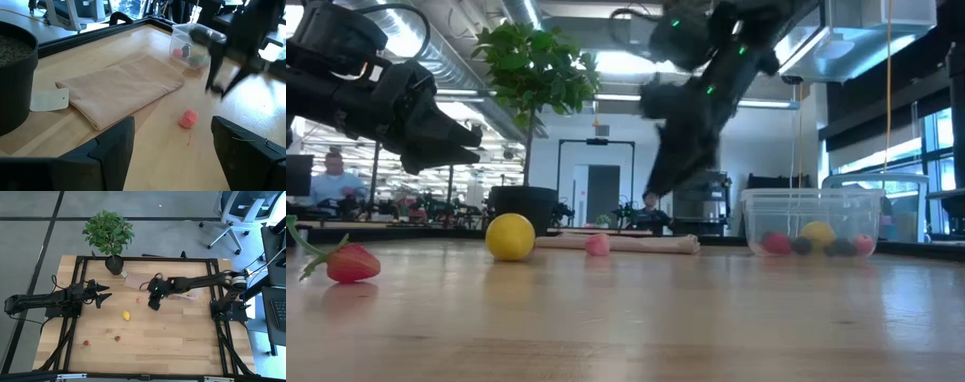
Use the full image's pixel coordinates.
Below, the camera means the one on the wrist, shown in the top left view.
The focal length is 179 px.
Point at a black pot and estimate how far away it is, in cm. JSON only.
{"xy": [0, 75], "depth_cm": 15.4}
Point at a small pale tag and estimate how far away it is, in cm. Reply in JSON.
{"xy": [49, 100], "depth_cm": 24.8}
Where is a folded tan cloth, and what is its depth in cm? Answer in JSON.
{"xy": [124, 86], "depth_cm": 32.3}
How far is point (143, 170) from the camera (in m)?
0.210
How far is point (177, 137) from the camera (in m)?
0.271
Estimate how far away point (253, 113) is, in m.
0.390
